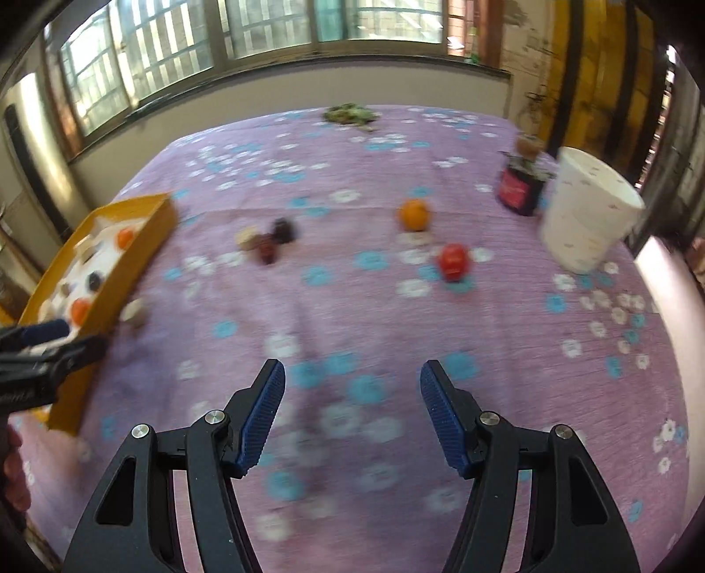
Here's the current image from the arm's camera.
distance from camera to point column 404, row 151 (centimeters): 36
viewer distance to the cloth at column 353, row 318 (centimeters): 20
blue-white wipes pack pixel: No blue-white wipes pack visible
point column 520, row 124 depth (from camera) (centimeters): 98
